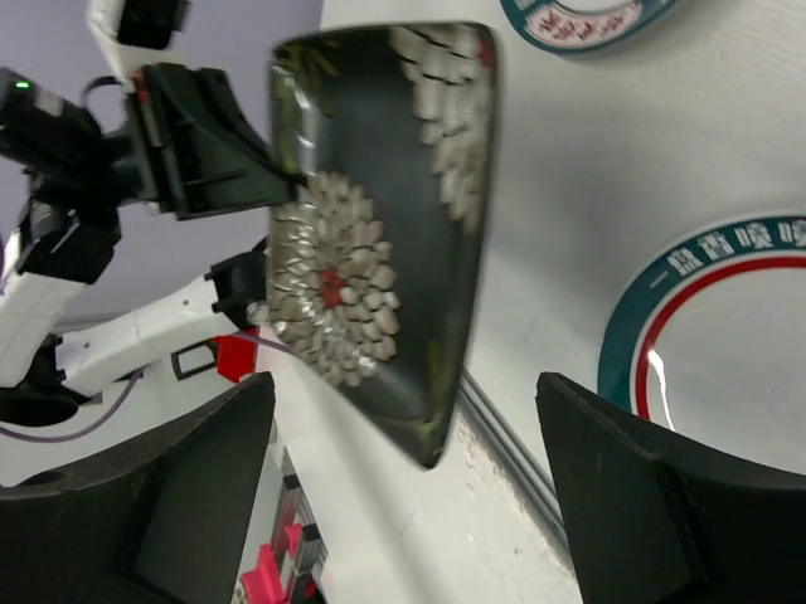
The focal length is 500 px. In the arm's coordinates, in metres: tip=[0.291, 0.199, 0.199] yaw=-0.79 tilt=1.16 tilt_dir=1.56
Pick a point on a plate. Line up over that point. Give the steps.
Plate: pixel (572, 25)
Spot straight below the gripper: (743, 319)
Error right in the image ≈ -0.110 m
Error up in the image ≈ 0.183 m
Image right, in the arm's axes = (cos(yaw), sin(yaw)) = (cos(-0.79), sin(-0.79)) = (0.704, -0.710)
Image up, in the arm's axes = (-sin(yaw), cos(yaw)) = (0.710, 0.704)
Move = error right · image right + error up · image up = -0.110 · (0.704, -0.710) + 0.183 · (0.710, 0.704) = (0.052, 0.207) m
New position = tip + move = (0.291, 0.199) + (0.052, 0.207) = (0.343, 0.406) m
Distance to move = √(0.052² + 0.207²) = 0.213 m
Lined up to begin with (within 0.02 m)? 0.213 ≥ 0.02, so no
